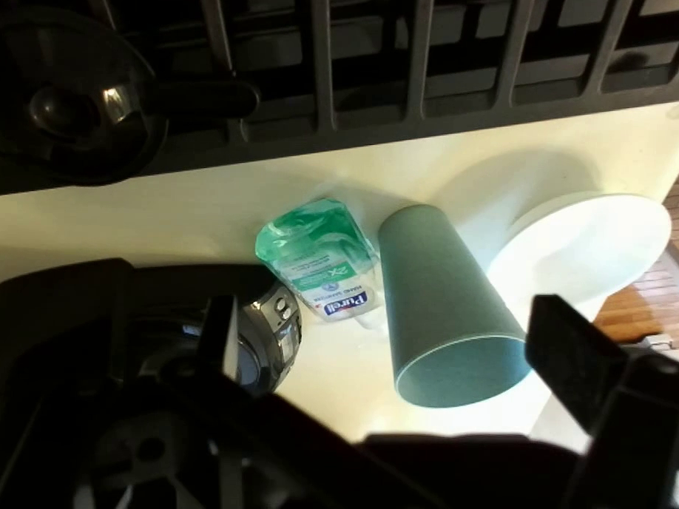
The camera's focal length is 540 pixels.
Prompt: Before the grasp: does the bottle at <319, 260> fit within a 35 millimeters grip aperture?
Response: nope

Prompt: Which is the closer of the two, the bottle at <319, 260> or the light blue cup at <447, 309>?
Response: the light blue cup

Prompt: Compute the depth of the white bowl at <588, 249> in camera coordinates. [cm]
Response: approximately 44.4 centimeters

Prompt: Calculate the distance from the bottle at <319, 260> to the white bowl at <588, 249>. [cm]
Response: approximately 23.3 centimeters

